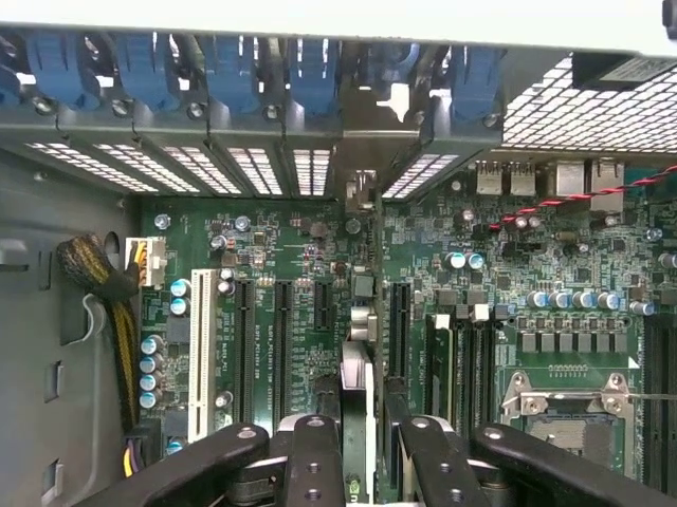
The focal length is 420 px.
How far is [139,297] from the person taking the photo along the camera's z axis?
0.215 meters

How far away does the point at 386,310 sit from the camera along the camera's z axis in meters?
0.223

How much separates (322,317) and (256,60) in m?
0.135

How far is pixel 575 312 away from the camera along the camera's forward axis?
0.229 metres

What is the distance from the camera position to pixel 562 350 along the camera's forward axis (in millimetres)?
222

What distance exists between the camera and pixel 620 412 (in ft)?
0.745

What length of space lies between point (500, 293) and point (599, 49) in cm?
16.6

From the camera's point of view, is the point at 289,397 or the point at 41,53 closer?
the point at 41,53

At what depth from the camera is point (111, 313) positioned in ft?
0.637

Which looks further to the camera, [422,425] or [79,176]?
[79,176]

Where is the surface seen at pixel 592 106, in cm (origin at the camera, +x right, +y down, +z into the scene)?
(8.7, -5.2, 14.0)

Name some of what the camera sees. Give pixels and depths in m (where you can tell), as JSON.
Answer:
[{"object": "CPU socket", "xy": [567, 406], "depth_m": 0.226}, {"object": "gpu", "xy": [361, 318]}]

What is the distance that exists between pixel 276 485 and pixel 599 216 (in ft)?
0.729

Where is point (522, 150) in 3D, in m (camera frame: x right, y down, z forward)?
(0.086, -0.050, 0.192)

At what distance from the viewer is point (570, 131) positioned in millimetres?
166

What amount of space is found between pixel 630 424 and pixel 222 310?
9.17 inches

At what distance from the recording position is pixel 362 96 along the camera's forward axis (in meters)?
0.115

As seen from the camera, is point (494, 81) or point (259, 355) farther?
point (259, 355)
